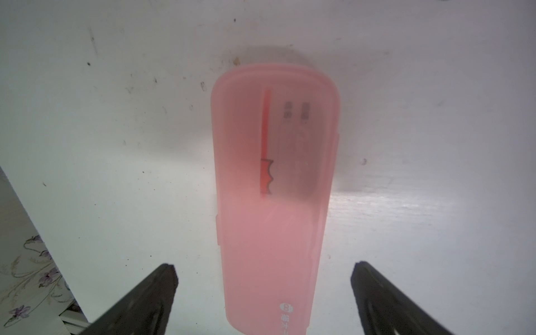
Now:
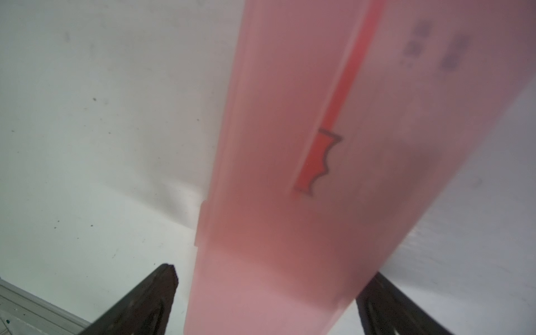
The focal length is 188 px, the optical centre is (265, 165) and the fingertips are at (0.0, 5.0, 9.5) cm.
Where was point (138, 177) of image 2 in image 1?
[176, 213]
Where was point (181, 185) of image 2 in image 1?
[203, 210]
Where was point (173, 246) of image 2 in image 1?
[206, 254]
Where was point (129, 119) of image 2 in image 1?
[165, 178]
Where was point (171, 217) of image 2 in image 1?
[201, 233]
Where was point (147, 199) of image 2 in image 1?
[184, 225]
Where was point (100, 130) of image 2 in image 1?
[148, 189]
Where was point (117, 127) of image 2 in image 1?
[158, 185]
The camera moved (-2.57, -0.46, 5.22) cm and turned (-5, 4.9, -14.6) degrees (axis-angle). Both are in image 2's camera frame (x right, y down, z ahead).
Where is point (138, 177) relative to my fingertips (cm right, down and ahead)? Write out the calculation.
In image 1: (176, 213)
Lens distortion: small, but non-square pixels can throw off triangulation
Depth ~ 10.6 cm
Right of the camera = (x - centre x) * depth / focal length = (138 - 265) * 10.6 / 188 = -7.2 cm
Down from the camera = (y - centre y) * depth / focal length = (177 - 165) * 10.6 / 188 = 0.7 cm
Offset = (right, down, depth) - fingertips = (-7.2, 0.7, 10.6) - (0.0, 5.0, 9.5) = (-7.2, -4.3, 1.1) cm
Between the fingers? no
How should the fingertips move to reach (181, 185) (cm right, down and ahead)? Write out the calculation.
In image 1: (203, 210)
Lens distortion: small, but non-square pixels can throw off triangulation
Depth ~ 10.1 cm
Right of the camera = (x - centre x) * depth / focal length = (181 - 265) * 10.1 / 188 = -4.5 cm
Down from the camera = (y - centre y) * depth / focal length = (185 - 165) * 10.1 / 188 = 1.1 cm
Offset = (right, down, depth) - fingertips = (-4.5, 1.1, 10.1) - (0.0, 5.0, 9.5) = (-4.5, -3.9, 0.6) cm
Between the fingers? no
